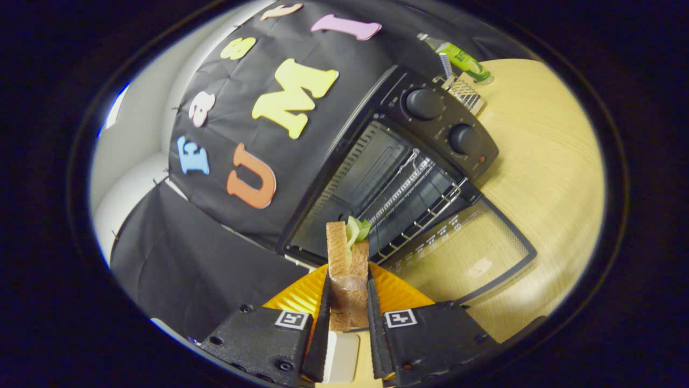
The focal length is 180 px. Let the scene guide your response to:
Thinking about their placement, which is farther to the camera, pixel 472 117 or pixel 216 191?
pixel 216 191

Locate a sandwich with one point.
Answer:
[347, 269]

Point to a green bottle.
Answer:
(462, 57)

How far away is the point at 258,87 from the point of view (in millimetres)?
548

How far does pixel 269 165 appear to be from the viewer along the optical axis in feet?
2.329

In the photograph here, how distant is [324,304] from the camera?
79mm

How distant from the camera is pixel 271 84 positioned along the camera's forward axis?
0.534m

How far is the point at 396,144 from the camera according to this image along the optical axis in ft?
1.164

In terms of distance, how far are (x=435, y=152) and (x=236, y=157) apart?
0.892 metres

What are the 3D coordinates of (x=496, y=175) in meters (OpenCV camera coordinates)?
(0.180, -0.035, 0.157)

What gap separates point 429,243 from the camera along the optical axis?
209 mm

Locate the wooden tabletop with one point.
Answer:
(543, 161)

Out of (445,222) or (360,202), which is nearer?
(445,222)

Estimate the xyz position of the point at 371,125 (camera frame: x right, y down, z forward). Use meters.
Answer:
(0.021, -0.079, 0.148)

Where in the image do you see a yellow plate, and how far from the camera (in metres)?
(395, 291), 0.091 metres

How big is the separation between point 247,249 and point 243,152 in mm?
637

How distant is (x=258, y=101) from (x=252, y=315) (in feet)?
2.785

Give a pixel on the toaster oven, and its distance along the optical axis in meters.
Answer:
[398,161], 0.374 meters

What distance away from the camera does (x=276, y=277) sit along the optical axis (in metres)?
0.877

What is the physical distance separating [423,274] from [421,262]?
0.022 meters

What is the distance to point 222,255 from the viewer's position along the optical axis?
2.703 feet
